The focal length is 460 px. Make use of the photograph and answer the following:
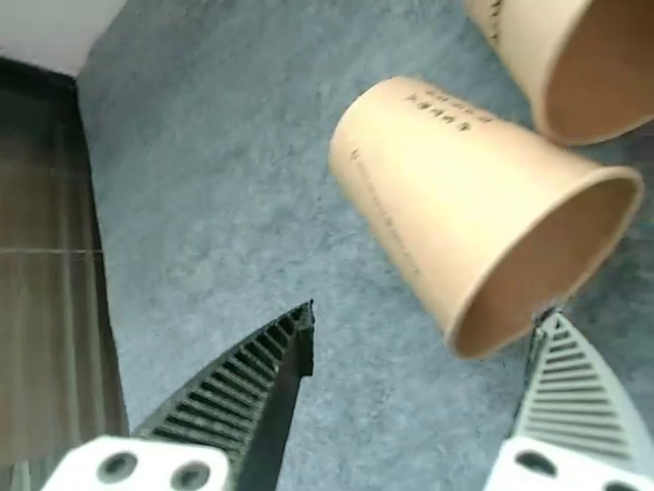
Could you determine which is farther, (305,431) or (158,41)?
(158,41)

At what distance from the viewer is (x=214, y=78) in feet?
1.039

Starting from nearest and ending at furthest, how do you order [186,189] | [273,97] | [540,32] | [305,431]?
[540,32] → [305,431] → [273,97] → [186,189]

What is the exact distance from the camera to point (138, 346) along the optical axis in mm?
374

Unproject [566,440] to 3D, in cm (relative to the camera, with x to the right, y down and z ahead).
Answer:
(4.0, 3.2, 7.7)

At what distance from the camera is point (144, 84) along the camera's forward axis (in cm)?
37.6

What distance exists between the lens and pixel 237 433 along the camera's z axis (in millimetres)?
86

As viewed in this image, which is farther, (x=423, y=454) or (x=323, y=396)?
(x=323, y=396)

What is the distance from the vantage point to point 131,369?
0.380 m

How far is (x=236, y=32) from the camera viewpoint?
0.303 metres

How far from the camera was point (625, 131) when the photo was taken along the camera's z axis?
0.488ft

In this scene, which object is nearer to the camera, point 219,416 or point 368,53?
point 219,416

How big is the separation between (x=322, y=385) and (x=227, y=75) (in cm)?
20.7

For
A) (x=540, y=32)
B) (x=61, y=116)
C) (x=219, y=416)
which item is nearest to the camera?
(x=219, y=416)

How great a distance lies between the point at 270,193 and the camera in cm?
27.8

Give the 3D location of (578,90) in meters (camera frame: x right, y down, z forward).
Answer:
(0.087, -0.053, 0.159)

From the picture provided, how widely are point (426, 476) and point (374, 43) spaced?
0.678 ft

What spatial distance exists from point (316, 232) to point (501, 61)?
0.397 ft

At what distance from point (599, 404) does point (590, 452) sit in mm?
13

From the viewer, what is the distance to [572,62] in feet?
0.541

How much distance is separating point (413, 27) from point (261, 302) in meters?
0.171

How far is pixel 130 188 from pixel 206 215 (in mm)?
110

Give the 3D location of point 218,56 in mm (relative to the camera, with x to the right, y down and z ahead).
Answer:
(-73, -128, 315)
